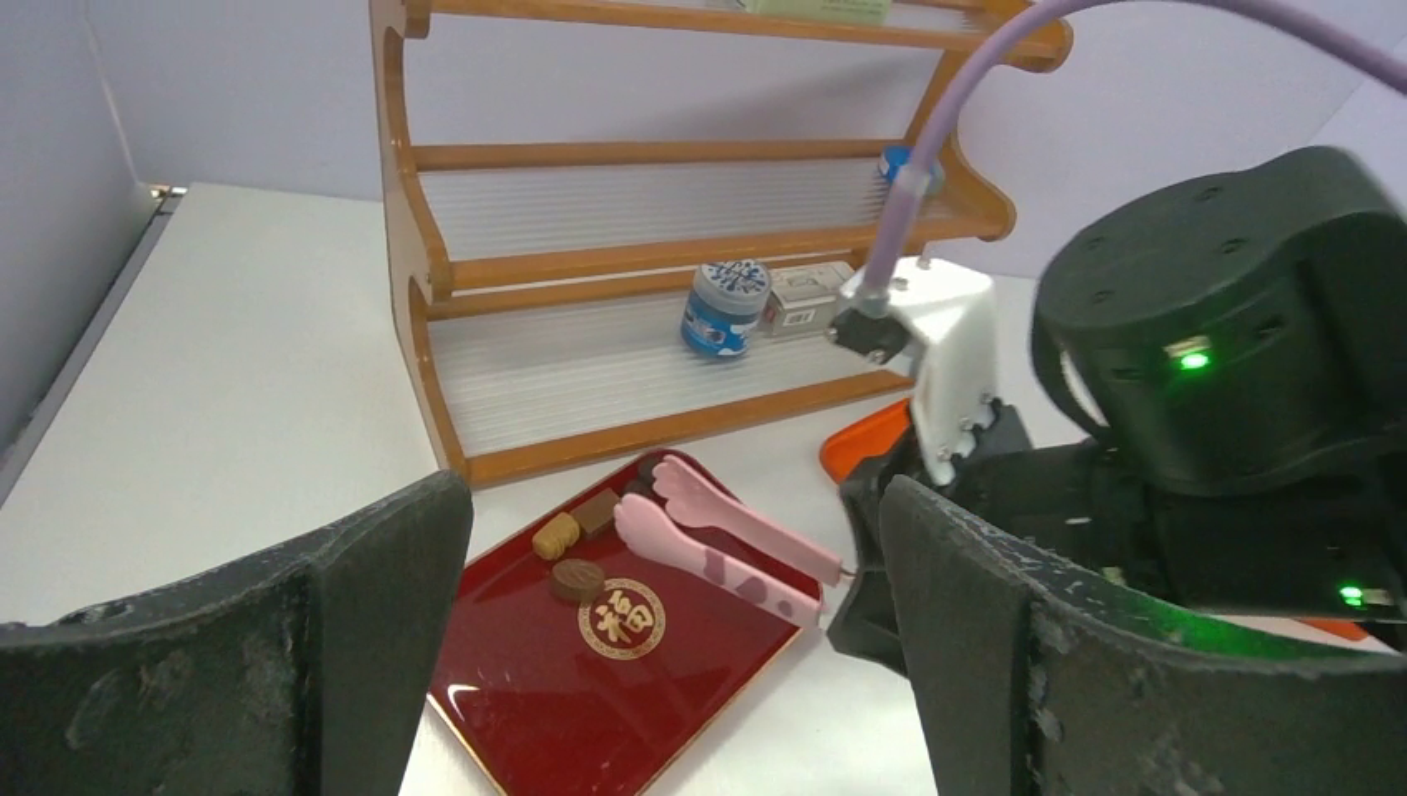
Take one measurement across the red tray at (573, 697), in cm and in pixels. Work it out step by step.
Real size ≈ 16.9 cm
Edges: (497, 548), (685, 747)
Apparent size = sqrt((685 - 497)^2 + (747 - 548)^2) = 274 px
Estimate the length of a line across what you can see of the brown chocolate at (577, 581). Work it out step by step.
Real size ≈ 3.3 cm
Edges: (551, 581), (604, 581)
Apparent size = 604 - 551 = 53 px
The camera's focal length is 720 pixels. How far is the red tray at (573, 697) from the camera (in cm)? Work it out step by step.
Distance from the camera = focal length * real size / apparent size = 720 * 16.9 / 274 = 44.4 cm
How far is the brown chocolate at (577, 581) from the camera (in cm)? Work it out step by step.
Distance from the camera = focal length * real size / apparent size = 720 * 3.3 / 53 = 44.8 cm
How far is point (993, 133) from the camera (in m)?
0.738
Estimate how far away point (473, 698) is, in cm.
40.1
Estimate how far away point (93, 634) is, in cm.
6.4
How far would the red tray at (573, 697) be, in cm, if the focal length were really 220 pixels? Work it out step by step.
Distance from the camera = focal length * real size / apparent size = 220 * 16.9 / 274 = 13.6 cm
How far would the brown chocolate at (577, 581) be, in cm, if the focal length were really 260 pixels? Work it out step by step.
Distance from the camera = focal length * real size / apparent size = 260 * 3.3 / 53 = 16.2 cm
